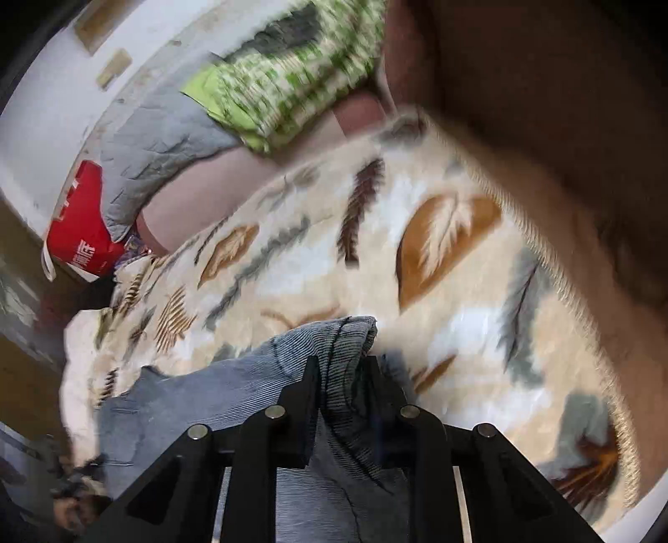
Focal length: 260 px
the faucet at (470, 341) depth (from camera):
no faucet in view
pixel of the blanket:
(439, 272)
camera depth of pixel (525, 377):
145 mm
